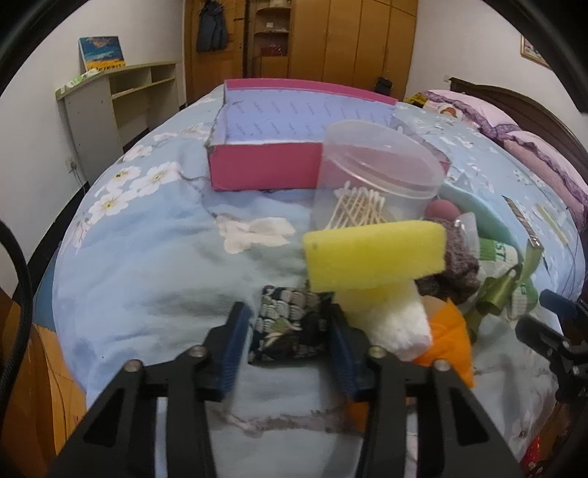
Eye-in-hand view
the bed at <140, 257> minus the yellow sponge at <375, 253> depth ... 0.06m
the pink box at <265, 171> range from camera ... 0.19m
the surface at <452, 293> distance from lens ... 0.12m
camera depth of the surface at <125, 99> ... 1.13m
camera distance the surface at <444, 127> minus the surface at <248, 253> ... 0.60m
the surface at <343, 278> z-depth ... 0.09m
camera depth of the surface at <336, 213> ... 0.15m
the surface at <195, 222> camera distance ... 0.18m
